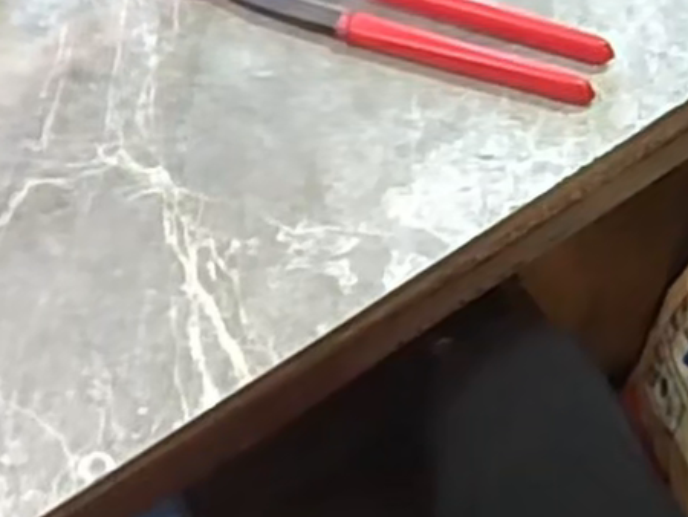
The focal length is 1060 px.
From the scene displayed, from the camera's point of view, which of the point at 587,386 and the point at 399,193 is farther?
the point at 587,386

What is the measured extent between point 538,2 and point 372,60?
0.252ft

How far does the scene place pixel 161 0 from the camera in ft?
1.57

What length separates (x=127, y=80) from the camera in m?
0.46

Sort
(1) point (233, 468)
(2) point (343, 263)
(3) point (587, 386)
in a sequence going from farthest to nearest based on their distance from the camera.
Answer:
1. (1) point (233, 468)
2. (3) point (587, 386)
3. (2) point (343, 263)

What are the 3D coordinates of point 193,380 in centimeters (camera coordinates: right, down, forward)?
(-5.5, 4.5, 39.8)

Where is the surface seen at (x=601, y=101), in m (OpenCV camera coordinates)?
(0.105, -0.064, 0.427)

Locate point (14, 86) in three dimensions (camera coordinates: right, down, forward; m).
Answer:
(-0.142, -0.074, 0.466)

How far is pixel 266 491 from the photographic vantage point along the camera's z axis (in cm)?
114.4

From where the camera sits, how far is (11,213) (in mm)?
439

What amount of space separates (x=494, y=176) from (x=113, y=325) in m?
0.16

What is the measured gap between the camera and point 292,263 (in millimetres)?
415

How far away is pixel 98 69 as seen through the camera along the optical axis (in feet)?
1.53

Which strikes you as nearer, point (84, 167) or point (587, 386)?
point (84, 167)

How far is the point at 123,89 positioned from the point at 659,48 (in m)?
0.23

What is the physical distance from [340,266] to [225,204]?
0.182 feet

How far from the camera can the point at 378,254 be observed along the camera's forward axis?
1.350ft

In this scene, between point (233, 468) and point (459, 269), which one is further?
point (233, 468)

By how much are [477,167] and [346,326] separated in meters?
0.08

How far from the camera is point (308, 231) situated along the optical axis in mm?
420

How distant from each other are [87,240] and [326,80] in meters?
0.12

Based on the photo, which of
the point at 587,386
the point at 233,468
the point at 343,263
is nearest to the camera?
the point at 343,263

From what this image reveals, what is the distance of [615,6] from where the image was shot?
0.45 metres
